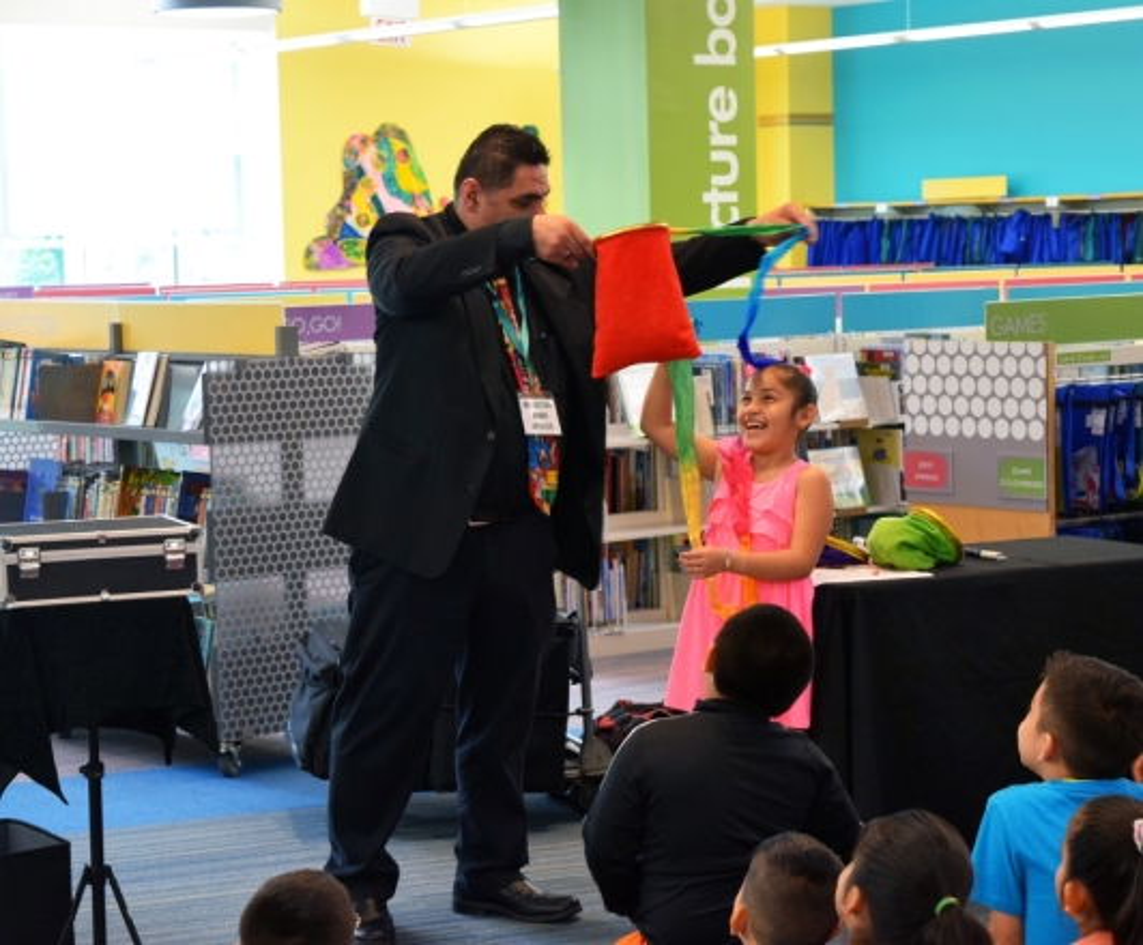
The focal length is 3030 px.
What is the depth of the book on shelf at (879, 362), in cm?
1438.6
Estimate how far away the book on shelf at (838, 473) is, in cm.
1420.8
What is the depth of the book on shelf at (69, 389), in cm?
1172.4
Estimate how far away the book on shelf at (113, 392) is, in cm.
1164.8
